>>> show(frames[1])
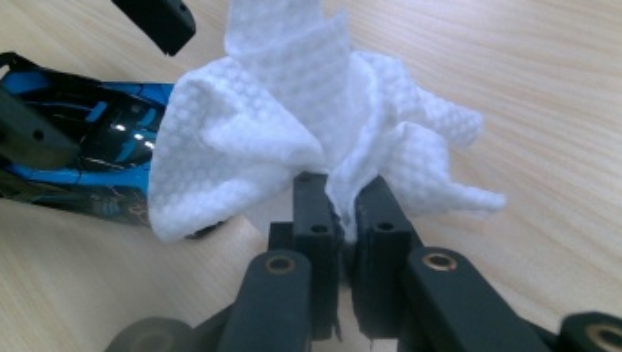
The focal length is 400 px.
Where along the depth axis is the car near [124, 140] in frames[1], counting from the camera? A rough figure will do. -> Roughly 16 cm
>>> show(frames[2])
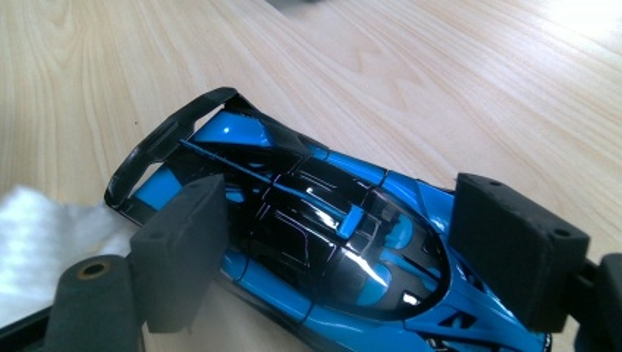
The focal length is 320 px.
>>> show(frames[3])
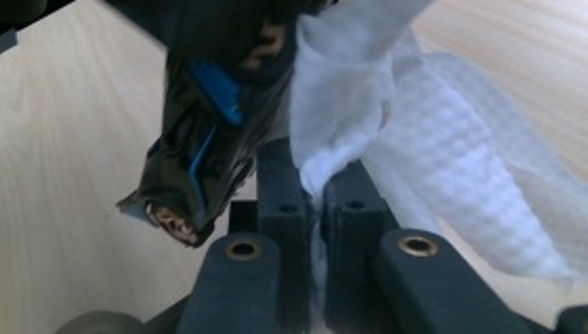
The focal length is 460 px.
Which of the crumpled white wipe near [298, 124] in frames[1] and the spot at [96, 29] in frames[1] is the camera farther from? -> The spot at [96, 29] in frames[1]
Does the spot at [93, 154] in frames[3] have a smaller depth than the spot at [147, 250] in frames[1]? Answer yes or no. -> No
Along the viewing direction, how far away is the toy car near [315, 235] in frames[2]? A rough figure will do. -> Roughly 10 cm
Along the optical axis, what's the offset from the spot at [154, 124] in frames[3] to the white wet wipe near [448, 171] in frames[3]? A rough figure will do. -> Roughly -18 cm
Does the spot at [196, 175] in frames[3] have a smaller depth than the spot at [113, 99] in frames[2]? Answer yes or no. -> Yes
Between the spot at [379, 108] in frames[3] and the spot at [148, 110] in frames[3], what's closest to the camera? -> The spot at [379, 108] in frames[3]
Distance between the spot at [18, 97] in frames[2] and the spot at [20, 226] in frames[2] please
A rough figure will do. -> Roughly 12 cm
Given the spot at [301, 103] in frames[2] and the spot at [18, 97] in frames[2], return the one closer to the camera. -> The spot at [301, 103] in frames[2]
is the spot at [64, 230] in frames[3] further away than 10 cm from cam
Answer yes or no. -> Yes
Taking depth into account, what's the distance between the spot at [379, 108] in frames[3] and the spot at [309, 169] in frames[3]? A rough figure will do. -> Roughly 2 cm
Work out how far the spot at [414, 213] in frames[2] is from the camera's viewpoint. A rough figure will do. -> Roughly 11 cm
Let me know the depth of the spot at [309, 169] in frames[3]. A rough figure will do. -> Roughly 9 cm
